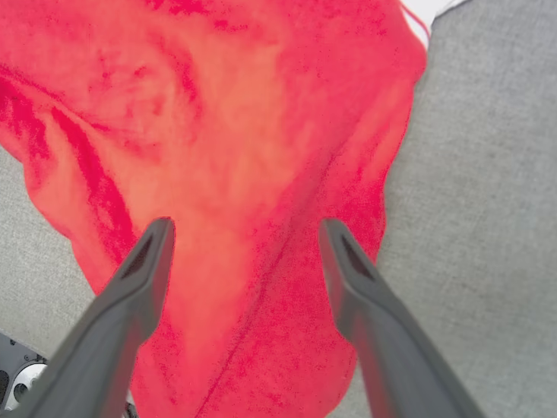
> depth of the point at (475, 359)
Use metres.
0.209 metres.
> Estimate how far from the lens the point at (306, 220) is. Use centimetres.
20.3 centimetres.
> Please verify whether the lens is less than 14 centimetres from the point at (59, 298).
No.
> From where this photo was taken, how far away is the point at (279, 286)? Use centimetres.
20.6 centimetres.
